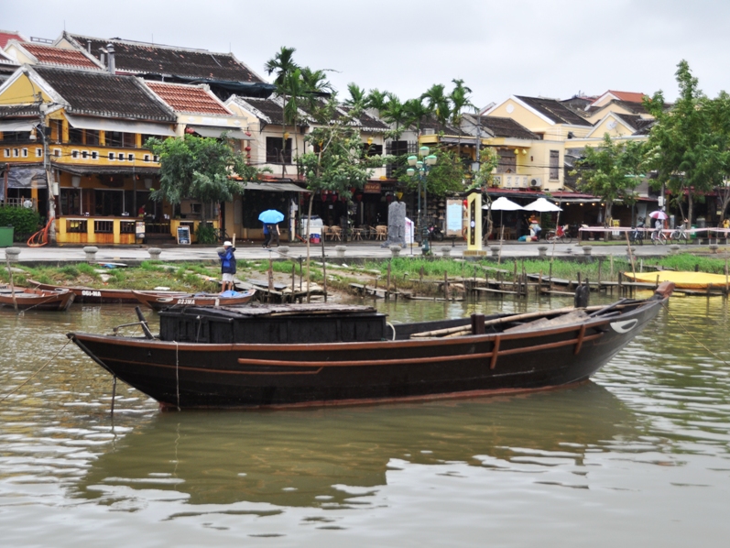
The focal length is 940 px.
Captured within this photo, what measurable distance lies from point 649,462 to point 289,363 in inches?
187

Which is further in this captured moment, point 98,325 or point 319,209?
point 319,209

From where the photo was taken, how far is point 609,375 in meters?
16.3

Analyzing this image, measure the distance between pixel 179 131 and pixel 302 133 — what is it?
23.0 feet

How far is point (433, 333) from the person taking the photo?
14845mm

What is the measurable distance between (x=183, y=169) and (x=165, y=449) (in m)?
27.6

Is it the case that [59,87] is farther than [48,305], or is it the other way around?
[59,87]

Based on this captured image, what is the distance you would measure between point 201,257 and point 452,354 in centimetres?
1983

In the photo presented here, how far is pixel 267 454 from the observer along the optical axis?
11.1 m

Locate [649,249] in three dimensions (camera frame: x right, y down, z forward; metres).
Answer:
(13.42, -1.14, 44.18)

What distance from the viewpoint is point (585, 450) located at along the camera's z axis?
11.4m

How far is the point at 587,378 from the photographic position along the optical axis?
1556 cm

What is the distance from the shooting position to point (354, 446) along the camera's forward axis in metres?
11.4

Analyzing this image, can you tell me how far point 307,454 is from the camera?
11.1 meters

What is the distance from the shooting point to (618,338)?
49.8ft

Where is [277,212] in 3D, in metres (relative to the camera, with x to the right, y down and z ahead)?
(-3.77, -2.68, 40.84)

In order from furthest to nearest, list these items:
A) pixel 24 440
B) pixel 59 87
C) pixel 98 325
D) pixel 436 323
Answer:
1. pixel 59 87
2. pixel 98 325
3. pixel 436 323
4. pixel 24 440

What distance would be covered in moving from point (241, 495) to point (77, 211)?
106ft

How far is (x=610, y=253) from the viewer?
1575 inches

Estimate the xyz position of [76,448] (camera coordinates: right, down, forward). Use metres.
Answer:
(-3.42, 2.07, 11.22)

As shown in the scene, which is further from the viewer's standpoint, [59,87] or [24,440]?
[59,87]

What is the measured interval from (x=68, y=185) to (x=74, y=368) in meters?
24.0

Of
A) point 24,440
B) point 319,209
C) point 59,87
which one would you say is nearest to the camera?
point 24,440
